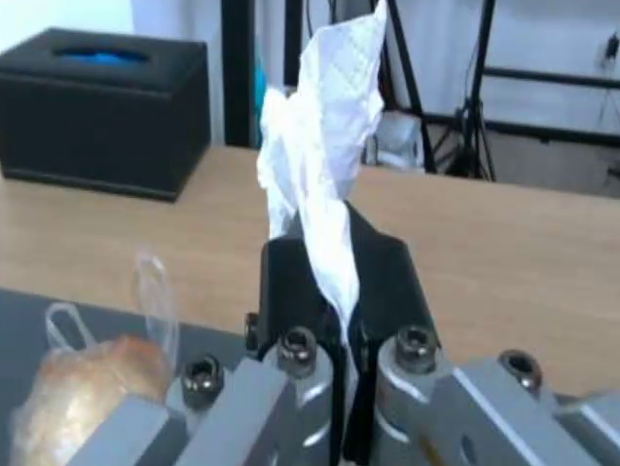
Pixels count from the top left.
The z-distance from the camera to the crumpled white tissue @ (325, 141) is 0.130 m.
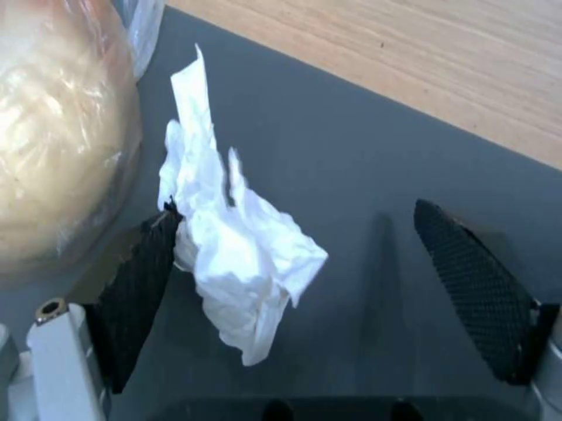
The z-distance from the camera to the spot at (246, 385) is 0.105 m.
